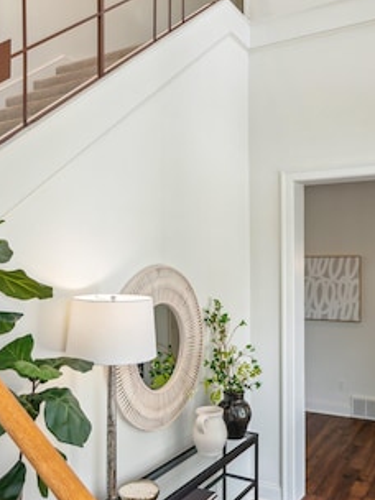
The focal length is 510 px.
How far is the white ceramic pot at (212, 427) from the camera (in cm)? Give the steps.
Edges: (209, 405), (209, 456)
Actual span ≈ 27.8 cm
Apparent span = 456 − 405 = 51 px
Distance from the camera = focal length × actual span ÷ apparent span = 510 × 27.8 ÷ 51 = 278.0 cm
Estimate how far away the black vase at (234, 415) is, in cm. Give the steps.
Edges: (233, 390), (241, 439)
Actual span ≈ 29.3 cm
Apparent span = √((241 − 233)² + (439 − 390)²) = 50 px
Distance from the camera = focal length × actual span ÷ apparent span = 510 × 29.3 ÷ 50 = 298.9 cm
